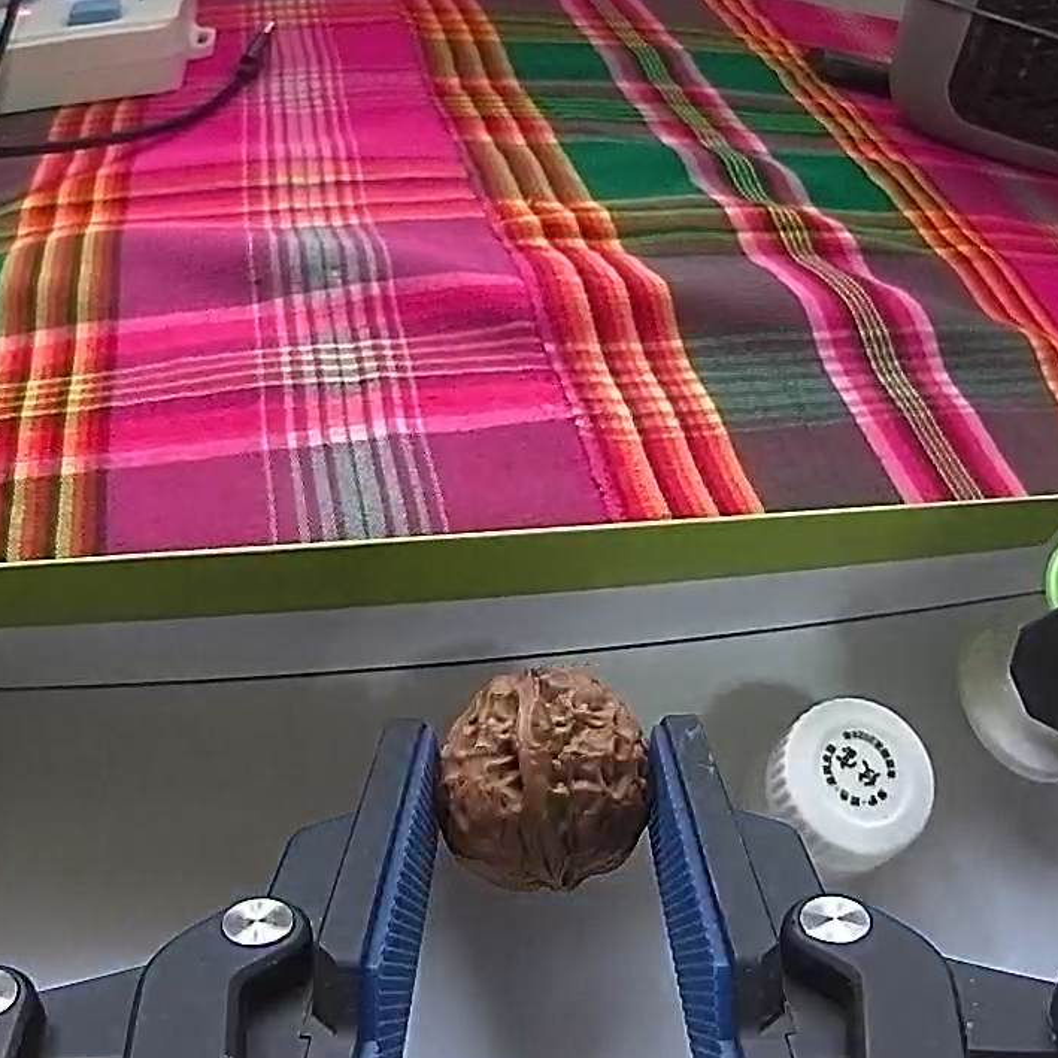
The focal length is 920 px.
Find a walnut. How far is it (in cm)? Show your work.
Pixel: (543, 766)
Endpoints: (546, 670), (546, 890)
Size in the image = 890 - 670 = 220 px
Real size ≈ 2.8 cm
Distance = focal length · real size / size in the image = 920 · 2.8 / 220 = 11.7 cm
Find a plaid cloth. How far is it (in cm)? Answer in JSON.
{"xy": [520, 248], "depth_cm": 22.5}
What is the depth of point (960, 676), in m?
0.163
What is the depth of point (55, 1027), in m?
0.065
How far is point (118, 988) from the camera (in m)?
0.071
